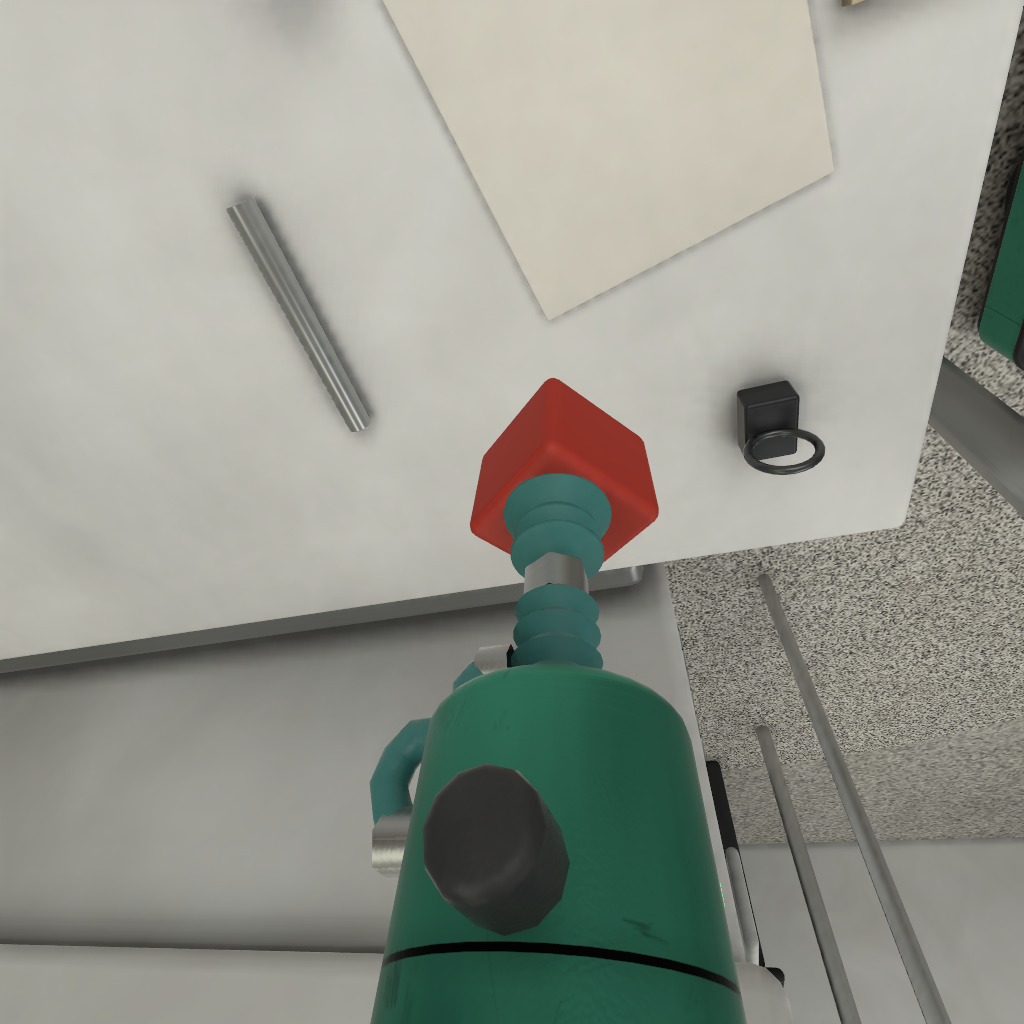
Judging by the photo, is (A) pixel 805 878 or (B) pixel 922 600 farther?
(A) pixel 805 878

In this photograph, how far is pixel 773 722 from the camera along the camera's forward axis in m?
2.132

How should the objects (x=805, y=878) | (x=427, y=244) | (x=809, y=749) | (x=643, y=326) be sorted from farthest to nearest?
1. (x=809, y=749)
2. (x=805, y=878)
3. (x=643, y=326)
4. (x=427, y=244)

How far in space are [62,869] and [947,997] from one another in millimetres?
3455

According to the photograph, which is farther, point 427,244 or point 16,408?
point 16,408

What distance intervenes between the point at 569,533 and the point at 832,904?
3.633m

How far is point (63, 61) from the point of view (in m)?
0.290

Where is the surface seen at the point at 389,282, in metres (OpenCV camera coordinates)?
(-0.082, -0.154, 0.354)

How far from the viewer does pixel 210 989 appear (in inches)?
17.97

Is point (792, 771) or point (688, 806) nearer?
point (688, 806)

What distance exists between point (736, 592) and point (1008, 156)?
3.776ft

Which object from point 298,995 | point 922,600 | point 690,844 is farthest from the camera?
point 922,600

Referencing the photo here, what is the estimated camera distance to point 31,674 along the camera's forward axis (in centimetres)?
101.9

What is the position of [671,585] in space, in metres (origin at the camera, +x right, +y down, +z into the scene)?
(0.499, 0.230, 1.656)

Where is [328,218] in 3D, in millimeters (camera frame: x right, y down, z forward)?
(-115, -184, 331)

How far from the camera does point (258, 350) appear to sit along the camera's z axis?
392 mm

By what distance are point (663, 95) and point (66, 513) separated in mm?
610

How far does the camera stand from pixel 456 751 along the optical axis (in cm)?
6.6

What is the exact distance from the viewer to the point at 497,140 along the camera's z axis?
0.297 metres

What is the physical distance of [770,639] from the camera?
70.63 inches

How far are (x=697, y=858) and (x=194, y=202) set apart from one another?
419mm

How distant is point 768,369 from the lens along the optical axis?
375mm

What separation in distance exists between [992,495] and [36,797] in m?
2.071
